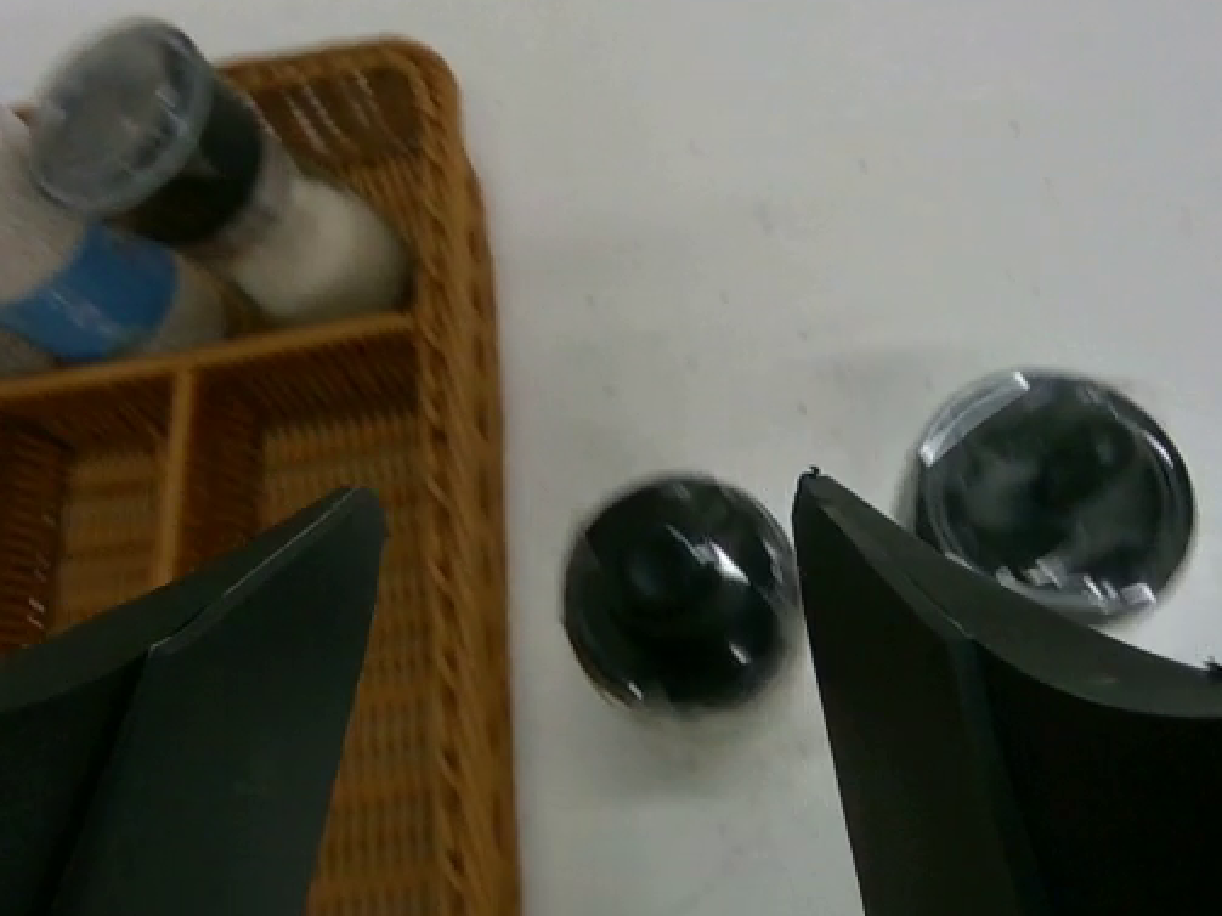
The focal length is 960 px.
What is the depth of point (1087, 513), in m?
0.215
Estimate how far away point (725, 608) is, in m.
0.212
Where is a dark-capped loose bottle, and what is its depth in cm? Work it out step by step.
Location: (681, 589)
Endpoints: (680, 475), (680, 710)
Size in pixels = 710 − 475 = 235 px
True size ≈ 5.4 cm
Depth = focal length × true size / size in pixels = 960 × 5.4 / 235 = 22.1 cm
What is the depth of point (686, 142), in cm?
40.2
